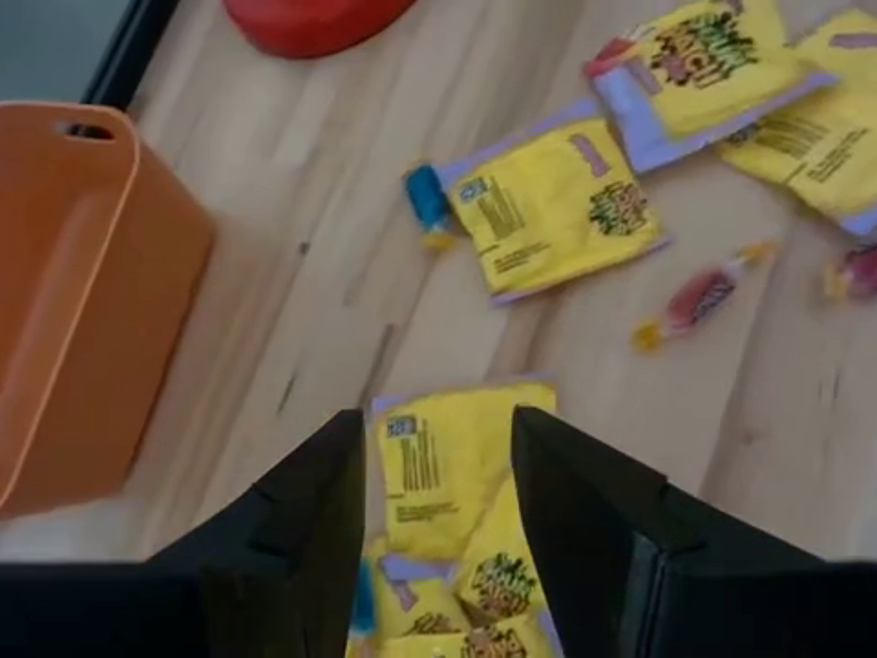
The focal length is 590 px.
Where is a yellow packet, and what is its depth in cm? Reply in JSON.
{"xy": [549, 203], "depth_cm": 26.0}
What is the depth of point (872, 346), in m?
0.214
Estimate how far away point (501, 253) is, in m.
0.265
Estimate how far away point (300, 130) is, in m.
0.338
